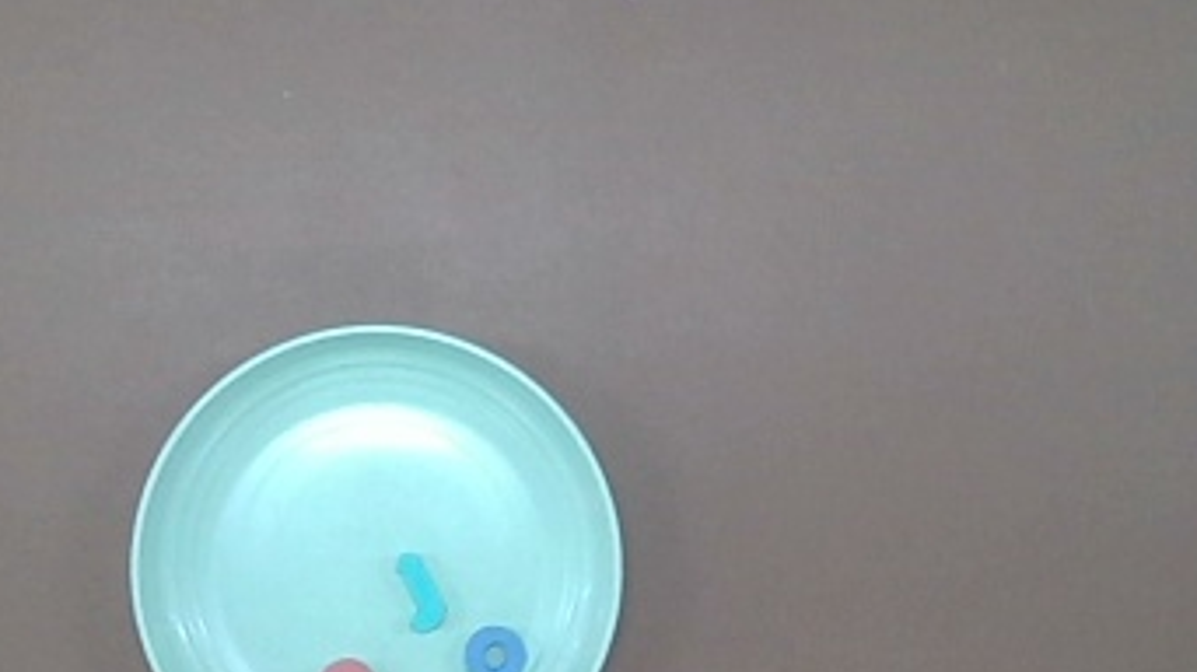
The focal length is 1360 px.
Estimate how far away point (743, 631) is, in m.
0.57
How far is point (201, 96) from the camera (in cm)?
56.6
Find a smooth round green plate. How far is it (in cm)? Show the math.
Location: (341, 453)
Edge pixels: (131, 568), (621, 568)
Size in pixels = 621 - 131 = 490 px
True size ~ 19.7 cm
Distance = focal length * true size / size in pixels = 1360 * 19.7 / 490 = 54.7 cm
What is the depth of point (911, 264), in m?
0.57
